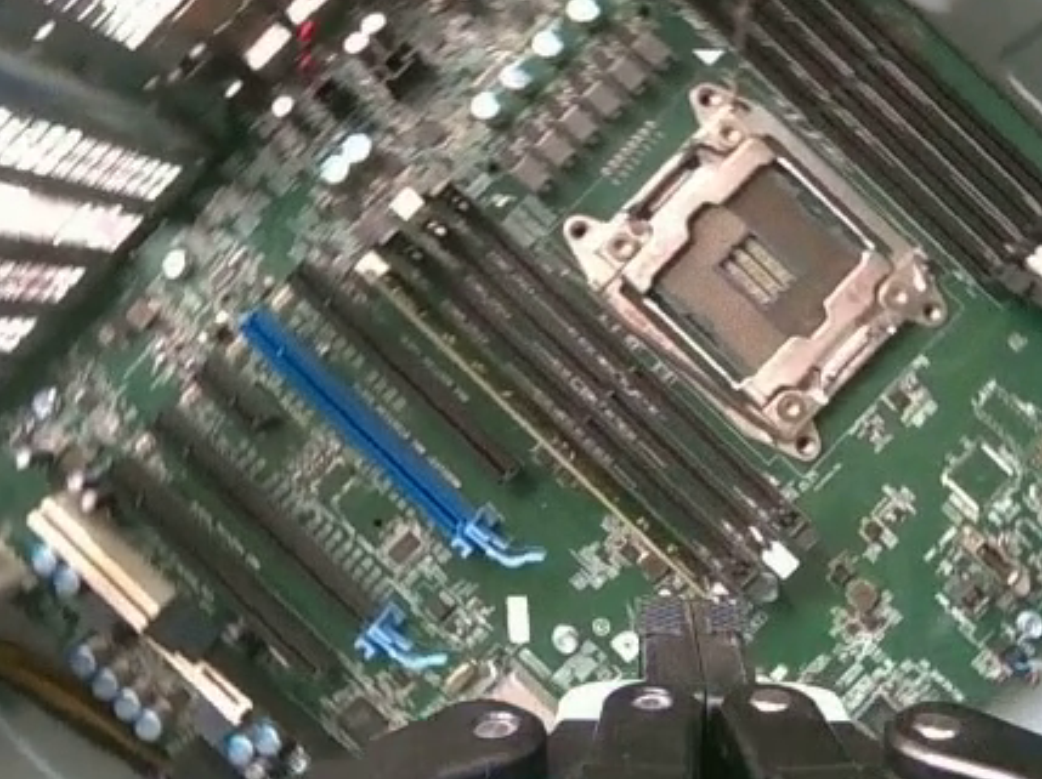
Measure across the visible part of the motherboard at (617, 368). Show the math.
True span: about 30.7 cm
Edges: (241, 773), (931, 32)
Apparent span = sqrt((931 - 241)^2 + (773 - 32)^2) = 1013 px
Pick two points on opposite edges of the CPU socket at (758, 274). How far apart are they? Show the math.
True span: about 8.3 cm
Edges: (654, 177), (859, 367)
Apparent span = sqrt((859 - 654)^2 + (367 - 177)^2) = 280 px
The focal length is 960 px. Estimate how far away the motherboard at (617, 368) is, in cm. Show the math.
Depth = focal length * true span / apparent span = 960 * 30.7 / 1013 = 29.1 cm
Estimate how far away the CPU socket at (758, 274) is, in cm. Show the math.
Depth = focal length * true span / apparent span = 960 * 8.3 / 280 = 28.5 cm
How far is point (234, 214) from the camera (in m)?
0.293
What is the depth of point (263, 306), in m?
0.292
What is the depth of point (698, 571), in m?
0.283
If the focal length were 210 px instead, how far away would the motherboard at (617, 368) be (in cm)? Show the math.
Depth = focal length * true span / apparent span = 210 * 30.7 / 1013 = 6.4 cm
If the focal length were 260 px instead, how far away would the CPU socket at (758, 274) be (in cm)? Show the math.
Depth = focal length * true span / apparent span = 260 * 8.3 / 280 = 7.7 cm
